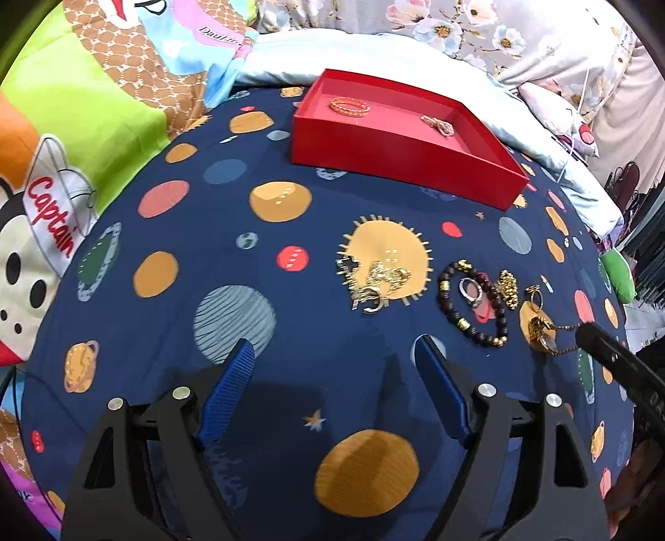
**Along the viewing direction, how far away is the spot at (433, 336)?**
14.9cm

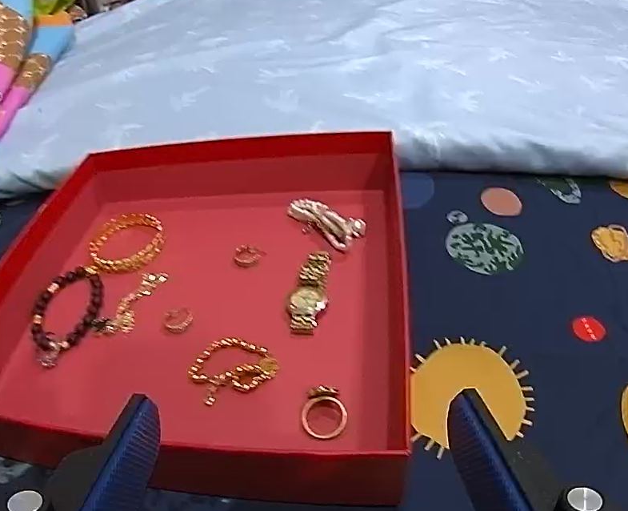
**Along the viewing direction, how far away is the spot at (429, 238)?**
32.1cm

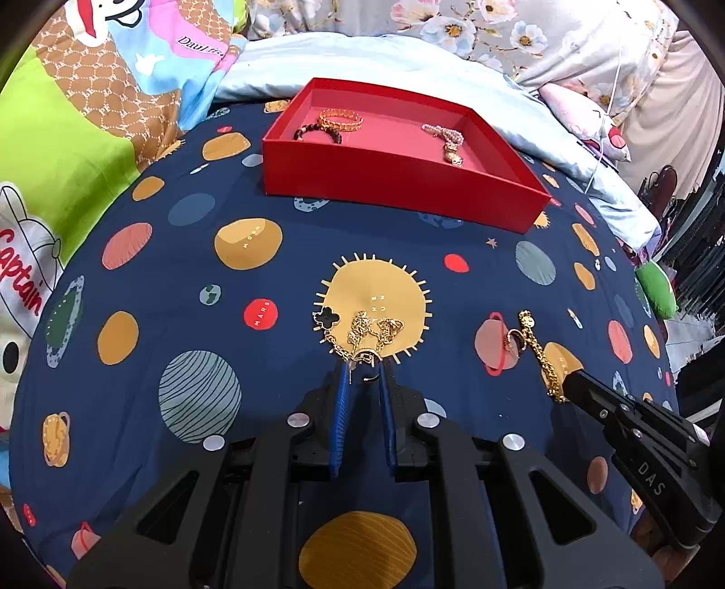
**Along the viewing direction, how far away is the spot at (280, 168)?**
18.3cm

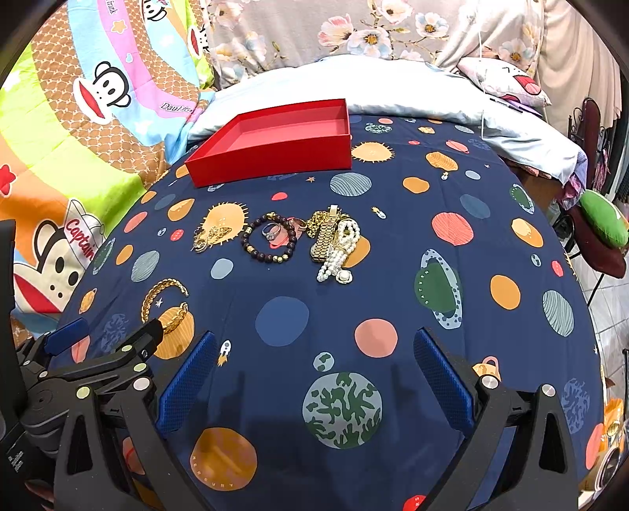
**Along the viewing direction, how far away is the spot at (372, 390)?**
14.0cm

